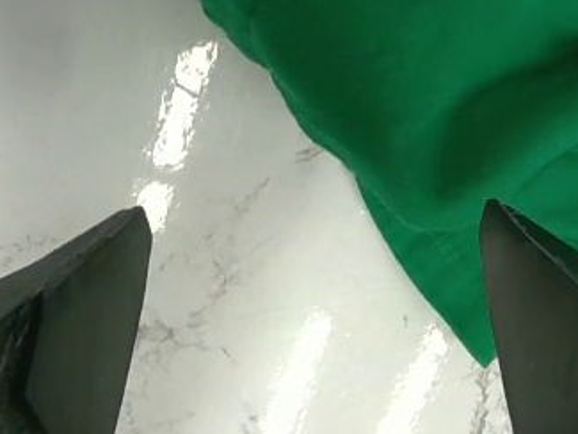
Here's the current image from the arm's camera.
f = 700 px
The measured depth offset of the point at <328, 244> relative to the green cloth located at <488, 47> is 6.2 centimetres.
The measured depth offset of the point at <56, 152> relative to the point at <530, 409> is 7.0 centimetres.
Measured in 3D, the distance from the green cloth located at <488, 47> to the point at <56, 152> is 11.7 centimetres.
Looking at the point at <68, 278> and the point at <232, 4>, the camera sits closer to the point at <68, 278>.
